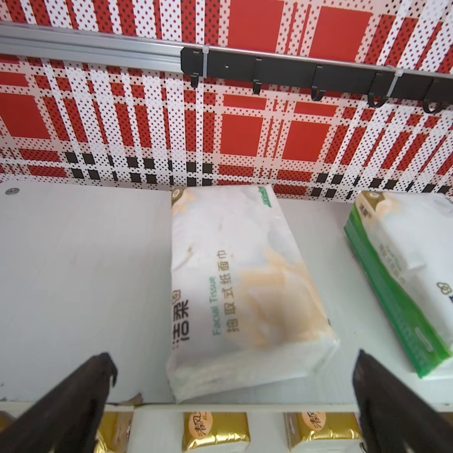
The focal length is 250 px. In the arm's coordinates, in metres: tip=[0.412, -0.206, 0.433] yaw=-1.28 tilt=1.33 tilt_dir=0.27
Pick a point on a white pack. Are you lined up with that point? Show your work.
White pack: pixel (253, 334)
Spot straight below the gripper: (214, 426)
Error right in the picture ≈ 0.014 m
Error up in the picture ≈ 0.023 m
Picture right, in the arm's axes = (cos(yaw), sin(yaw)) = (cos(-1.28), sin(-1.28)) = (0.287, -0.958)
Picture up, in the arm's axes = (-sin(yaw), cos(yaw)) = (0.958, 0.287)
Move = error right × picture right + error up × picture up = 0.014 × (0.287, -0.958) + 0.023 × (0.958, 0.287) = (0.026, -0.007) m
Goal = tip + move = (0.412, -0.206) + (0.026, -0.007) = (0.438, -0.213) m
Distance to move = √(0.026² + (-0.007)²) = 0.027 m
Lined up (within 0.02 m)? 0.027 ≥ 0.02, so no
